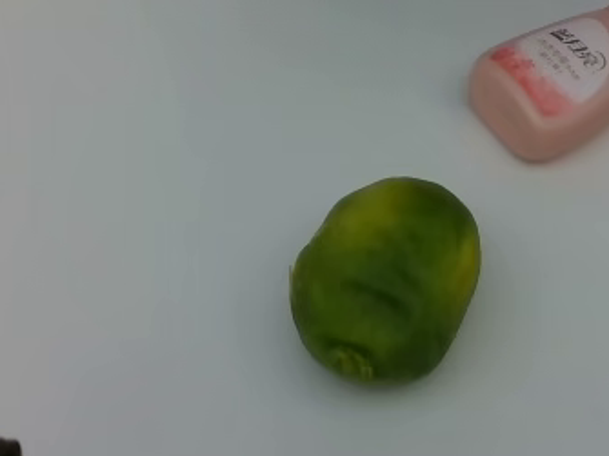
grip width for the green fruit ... 5.7 centimetres.
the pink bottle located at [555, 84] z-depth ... 43.3 centimetres.
